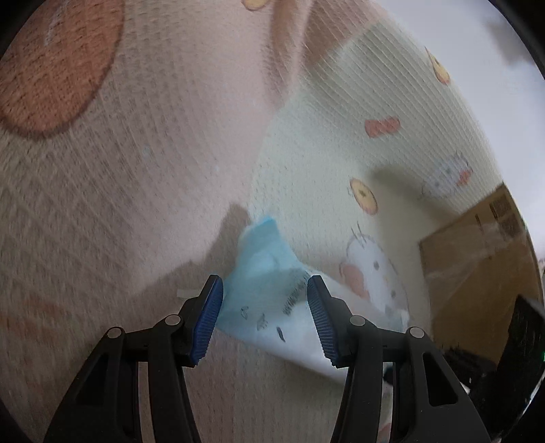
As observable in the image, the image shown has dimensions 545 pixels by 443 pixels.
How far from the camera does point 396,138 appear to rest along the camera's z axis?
0.26 metres

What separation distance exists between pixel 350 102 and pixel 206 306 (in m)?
0.28

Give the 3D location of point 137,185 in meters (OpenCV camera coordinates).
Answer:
(-0.064, -0.020, 0.086)

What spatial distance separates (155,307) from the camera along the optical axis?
0.10 m

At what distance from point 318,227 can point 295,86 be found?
0.18 meters

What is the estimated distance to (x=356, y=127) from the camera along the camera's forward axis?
0.845 ft

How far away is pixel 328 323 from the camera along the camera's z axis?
0.08 metres

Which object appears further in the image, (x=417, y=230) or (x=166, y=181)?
(x=417, y=230)

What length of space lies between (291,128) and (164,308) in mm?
245

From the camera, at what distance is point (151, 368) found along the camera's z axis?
4.9 centimetres

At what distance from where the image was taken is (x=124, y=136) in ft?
0.23

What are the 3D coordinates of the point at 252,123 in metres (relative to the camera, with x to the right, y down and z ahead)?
(-0.018, -0.109, 0.201)

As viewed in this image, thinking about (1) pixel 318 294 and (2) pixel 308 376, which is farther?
(2) pixel 308 376

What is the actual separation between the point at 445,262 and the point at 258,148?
31.1cm

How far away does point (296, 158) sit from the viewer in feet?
0.81

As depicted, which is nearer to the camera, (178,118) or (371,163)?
(178,118)

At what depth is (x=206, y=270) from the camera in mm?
144
